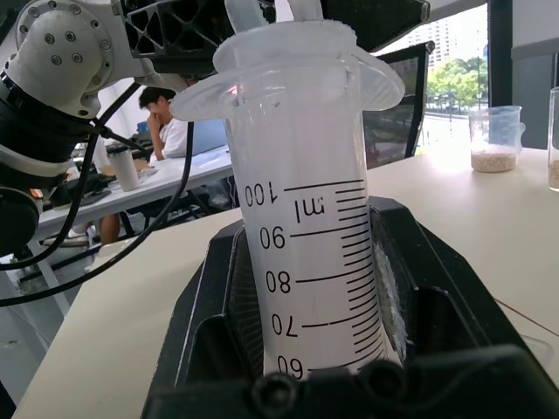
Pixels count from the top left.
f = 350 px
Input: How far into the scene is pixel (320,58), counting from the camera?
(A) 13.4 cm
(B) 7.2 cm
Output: (B) 7.2 cm
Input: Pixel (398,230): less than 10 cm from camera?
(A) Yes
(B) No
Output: (A) Yes
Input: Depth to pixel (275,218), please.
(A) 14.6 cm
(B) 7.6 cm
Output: (B) 7.6 cm
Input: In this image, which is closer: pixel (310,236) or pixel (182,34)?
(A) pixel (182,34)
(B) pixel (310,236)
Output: (B) pixel (310,236)
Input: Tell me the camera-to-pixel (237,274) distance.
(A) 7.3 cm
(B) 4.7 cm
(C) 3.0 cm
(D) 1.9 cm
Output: (A) 7.3 cm
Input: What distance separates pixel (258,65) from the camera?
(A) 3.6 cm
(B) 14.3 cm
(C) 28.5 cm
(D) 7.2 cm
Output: (D) 7.2 cm
